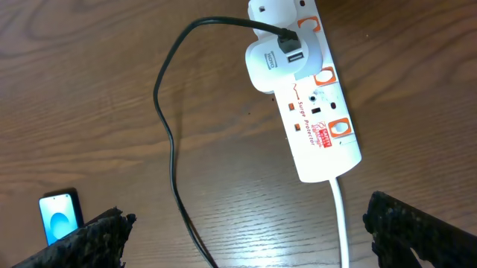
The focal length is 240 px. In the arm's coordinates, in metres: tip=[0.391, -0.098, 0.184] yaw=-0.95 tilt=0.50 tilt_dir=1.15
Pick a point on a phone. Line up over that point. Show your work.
Phone: pixel (60, 209)
Going straight down, the gripper lands at: (280, 162)
Gap right in the picture ≈ -0.334 m
Gap up in the picture ≈ -0.087 m
Picture right, in the arm's axes = (cos(yaw), sin(yaw)) = (cos(-0.95), sin(-0.95)) = (0.582, -0.813)
Picture up, in the arm's axes = (-sin(yaw), cos(yaw)) = (0.813, 0.582)
Move = gap right × picture right + gap up × picture up = -0.334 × (0.582, -0.813) + (-0.087) × (0.813, 0.582) = (-0.265, 0.221) m
Target = tip + move = (0.391, -0.098) + (-0.265, 0.221) = (0.126, 0.123) m
Length of the move = √((-0.265)² + 0.221²) = 0.345 m
Lined up before moving (within 0.02 m)? 0.345 ≥ 0.02, so no
